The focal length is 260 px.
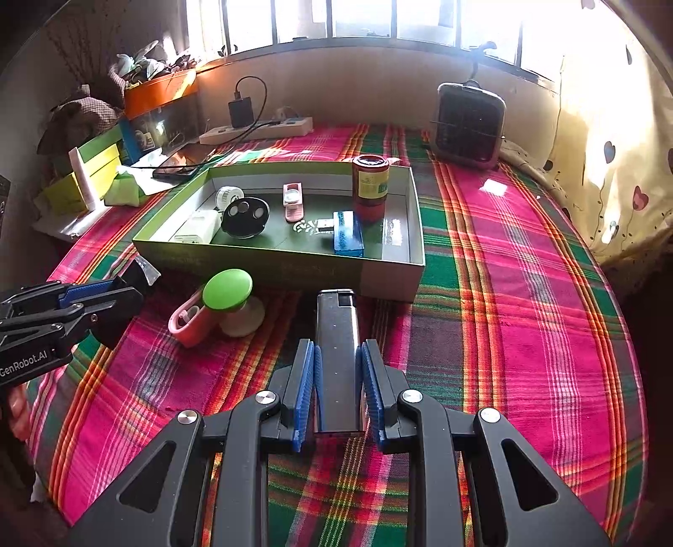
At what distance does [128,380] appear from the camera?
13.2 centimetres

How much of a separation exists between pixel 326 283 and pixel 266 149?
1.116ft

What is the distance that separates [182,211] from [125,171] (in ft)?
0.581

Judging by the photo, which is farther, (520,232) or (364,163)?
(520,232)

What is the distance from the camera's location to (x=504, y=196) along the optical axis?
28.6cm

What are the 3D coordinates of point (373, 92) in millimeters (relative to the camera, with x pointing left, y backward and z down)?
(-86, -454, -419)

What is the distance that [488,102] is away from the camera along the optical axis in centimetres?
25.9

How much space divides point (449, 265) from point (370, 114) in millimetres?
472

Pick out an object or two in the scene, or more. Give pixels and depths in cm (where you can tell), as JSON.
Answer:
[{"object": "small fan heater", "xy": [469, 122], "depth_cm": 29.5}, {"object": "slim silver lighter", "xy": [337, 337], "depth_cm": 12.1}, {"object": "pink case", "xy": [189, 324], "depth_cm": 14.4}, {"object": "upright red canister", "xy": [370, 187], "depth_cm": 20.5}, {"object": "curtain", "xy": [610, 168]}]

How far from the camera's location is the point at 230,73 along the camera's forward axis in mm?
471

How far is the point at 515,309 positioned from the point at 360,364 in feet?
0.455

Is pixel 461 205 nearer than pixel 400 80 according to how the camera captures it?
Yes

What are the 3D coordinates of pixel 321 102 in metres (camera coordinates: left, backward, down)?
(0.029, -0.498, -0.419)

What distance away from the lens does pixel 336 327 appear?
125 mm

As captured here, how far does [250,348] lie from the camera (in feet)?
0.504

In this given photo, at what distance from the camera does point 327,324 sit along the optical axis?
126 millimetres

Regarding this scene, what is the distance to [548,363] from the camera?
0.130 m

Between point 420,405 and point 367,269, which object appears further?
point 367,269
